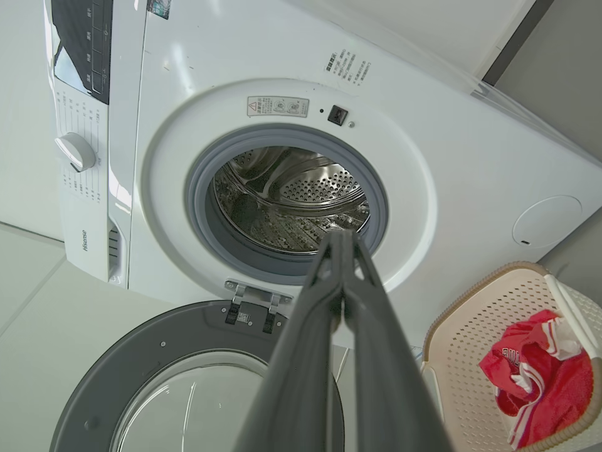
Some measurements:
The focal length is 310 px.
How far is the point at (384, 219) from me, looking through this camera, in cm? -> Roughly 51.9 centimeters
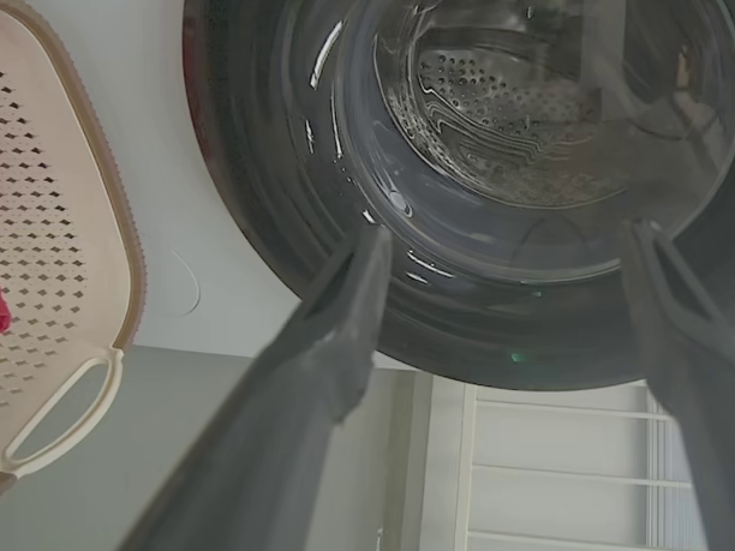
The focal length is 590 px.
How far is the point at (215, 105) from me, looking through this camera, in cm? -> Roughly 46.0 centimeters
